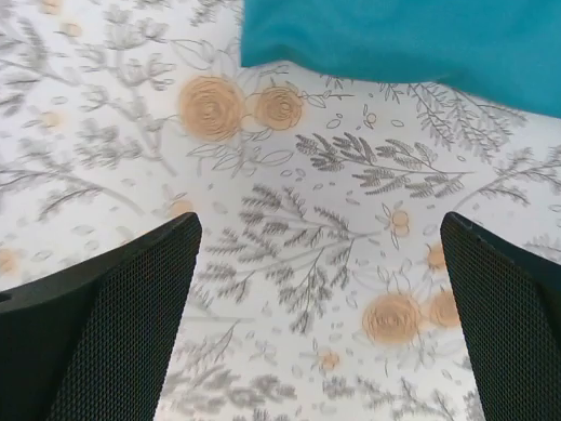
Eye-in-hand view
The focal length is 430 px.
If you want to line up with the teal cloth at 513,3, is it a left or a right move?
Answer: Confirmed: right.
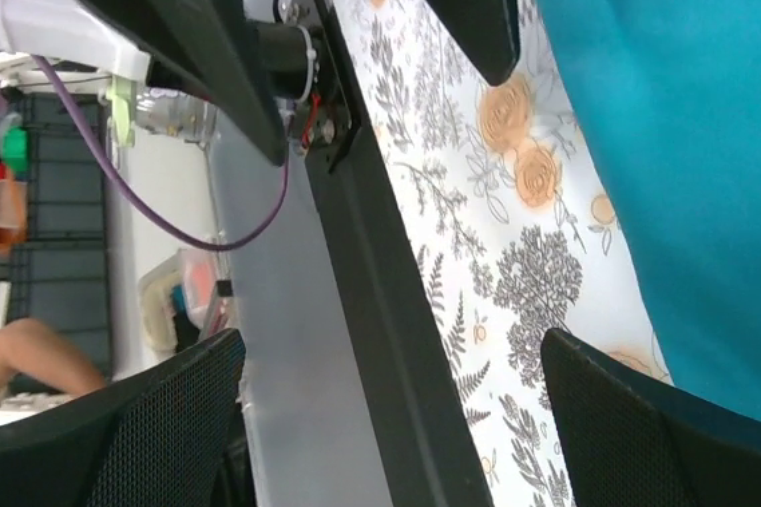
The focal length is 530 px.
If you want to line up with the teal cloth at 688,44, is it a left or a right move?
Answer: Confirmed: right.
